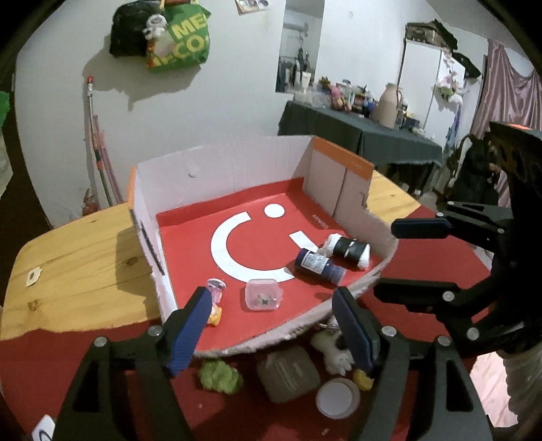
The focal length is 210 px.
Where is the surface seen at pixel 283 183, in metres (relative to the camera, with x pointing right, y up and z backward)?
(0.021, 0.090, -0.351)

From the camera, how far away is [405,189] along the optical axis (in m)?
1.688

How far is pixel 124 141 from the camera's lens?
2.946ft

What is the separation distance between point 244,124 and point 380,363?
4.581ft

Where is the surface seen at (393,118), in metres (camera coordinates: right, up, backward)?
(0.781, 0.752, -1.013)

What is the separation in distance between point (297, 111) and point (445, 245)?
1148 millimetres

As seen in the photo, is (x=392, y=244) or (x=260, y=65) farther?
(x=260, y=65)

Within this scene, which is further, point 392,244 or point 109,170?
point 109,170

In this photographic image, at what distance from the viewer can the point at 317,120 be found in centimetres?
100.3

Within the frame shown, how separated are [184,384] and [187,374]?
12 millimetres

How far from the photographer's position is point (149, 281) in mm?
224

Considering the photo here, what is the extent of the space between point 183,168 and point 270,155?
0.135m

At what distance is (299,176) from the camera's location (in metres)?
0.358

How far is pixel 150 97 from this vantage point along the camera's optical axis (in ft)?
2.672

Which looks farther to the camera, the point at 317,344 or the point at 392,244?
the point at 392,244

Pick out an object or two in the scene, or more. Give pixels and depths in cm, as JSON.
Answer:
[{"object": "black-and-white roll", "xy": [349, 250], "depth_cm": 24.7}, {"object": "dark blue bottle", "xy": [317, 264], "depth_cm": 22.6}, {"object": "round white lid", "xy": [338, 398], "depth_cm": 14.1}, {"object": "grey-green squat container", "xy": [288, 375], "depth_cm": 14.8}, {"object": "green crumpled toy", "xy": [220, 376], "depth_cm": 13.7}, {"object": "cardboard tray", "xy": [217, 163], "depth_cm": 27.4}]

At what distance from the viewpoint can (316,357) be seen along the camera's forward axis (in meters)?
0.176

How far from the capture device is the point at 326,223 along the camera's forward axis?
1.049ft
